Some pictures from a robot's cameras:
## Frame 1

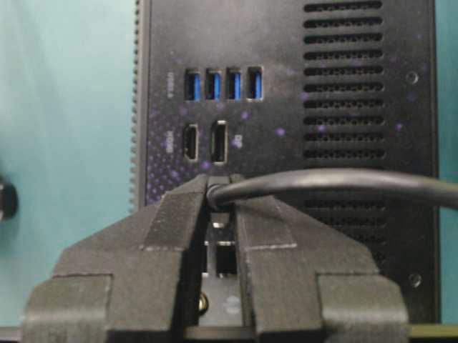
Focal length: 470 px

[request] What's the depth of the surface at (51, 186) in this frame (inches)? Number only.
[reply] 15.6
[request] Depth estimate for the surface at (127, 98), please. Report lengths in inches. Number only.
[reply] 15.2
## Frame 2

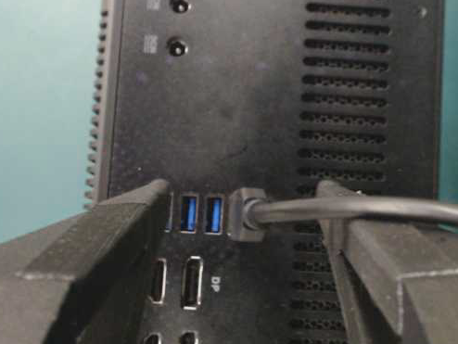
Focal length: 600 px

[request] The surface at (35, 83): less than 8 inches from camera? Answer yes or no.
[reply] No.
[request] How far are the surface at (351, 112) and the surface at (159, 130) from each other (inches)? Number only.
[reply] 2.5
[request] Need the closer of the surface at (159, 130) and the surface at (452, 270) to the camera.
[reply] surface at (452, 270)
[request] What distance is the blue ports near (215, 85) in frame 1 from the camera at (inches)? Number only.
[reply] 7.3
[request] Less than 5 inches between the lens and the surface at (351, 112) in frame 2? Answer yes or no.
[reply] No.
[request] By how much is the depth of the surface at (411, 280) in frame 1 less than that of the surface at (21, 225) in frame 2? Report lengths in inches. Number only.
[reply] 8.4
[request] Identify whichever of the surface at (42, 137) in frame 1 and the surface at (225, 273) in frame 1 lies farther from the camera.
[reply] surface at (42, 137) in frame 1
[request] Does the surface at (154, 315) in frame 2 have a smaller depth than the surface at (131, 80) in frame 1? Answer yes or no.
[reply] Yes.
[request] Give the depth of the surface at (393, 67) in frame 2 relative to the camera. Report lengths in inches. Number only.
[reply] 8.0
